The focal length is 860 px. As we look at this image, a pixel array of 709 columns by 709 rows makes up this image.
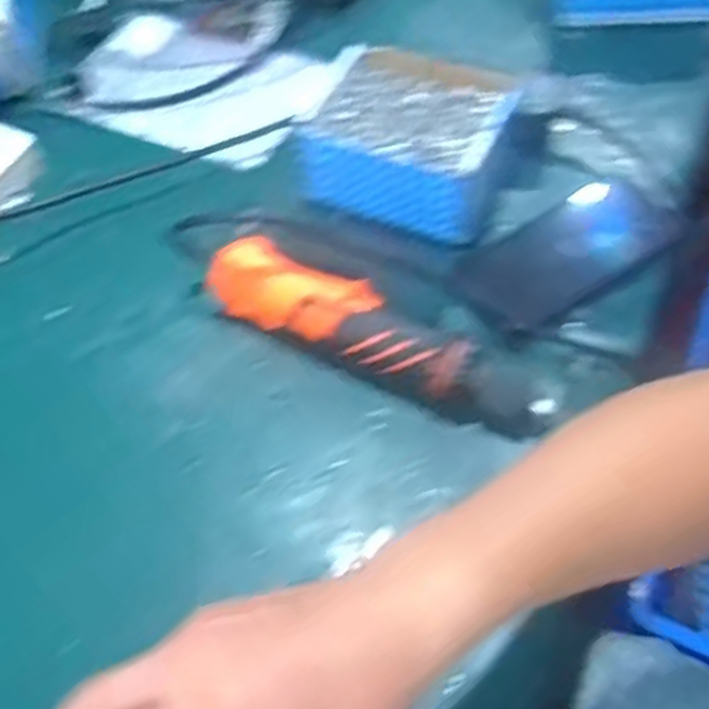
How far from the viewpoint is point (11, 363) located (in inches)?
23.99

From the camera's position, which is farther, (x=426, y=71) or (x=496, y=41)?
(x=496, y=41)

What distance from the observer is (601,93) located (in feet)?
2.434

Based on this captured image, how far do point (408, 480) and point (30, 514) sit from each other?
0.823ft

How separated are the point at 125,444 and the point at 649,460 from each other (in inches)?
14.31

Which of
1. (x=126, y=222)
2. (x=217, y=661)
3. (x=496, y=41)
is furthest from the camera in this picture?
(x=496, y=41)

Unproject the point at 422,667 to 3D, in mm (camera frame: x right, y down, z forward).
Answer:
(24, 109, 303)

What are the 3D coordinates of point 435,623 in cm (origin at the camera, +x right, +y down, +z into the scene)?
(2.9, 9.6, 31.0)

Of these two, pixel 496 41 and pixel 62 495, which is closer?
pixel 62 495

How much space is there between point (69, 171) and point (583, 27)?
46.8 cm

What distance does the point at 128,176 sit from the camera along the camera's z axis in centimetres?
69.1

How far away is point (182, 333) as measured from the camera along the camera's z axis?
621mm

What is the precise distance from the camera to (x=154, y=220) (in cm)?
65.5

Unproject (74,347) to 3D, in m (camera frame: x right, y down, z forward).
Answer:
(-0.197, -0.005, 0.614)

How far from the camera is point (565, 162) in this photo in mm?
678

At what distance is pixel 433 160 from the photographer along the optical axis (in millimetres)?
608

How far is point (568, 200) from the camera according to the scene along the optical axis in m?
0.656

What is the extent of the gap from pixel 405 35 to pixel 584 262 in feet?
1.066

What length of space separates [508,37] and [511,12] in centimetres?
4.2

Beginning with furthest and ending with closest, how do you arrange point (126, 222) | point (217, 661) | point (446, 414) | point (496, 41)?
point (496, 41) → point (126, 222) → point (446, 414) → point (217, 661)

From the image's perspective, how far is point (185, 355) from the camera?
2.030 ft

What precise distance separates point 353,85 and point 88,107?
244 mm

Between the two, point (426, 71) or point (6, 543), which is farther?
point (426, 71)
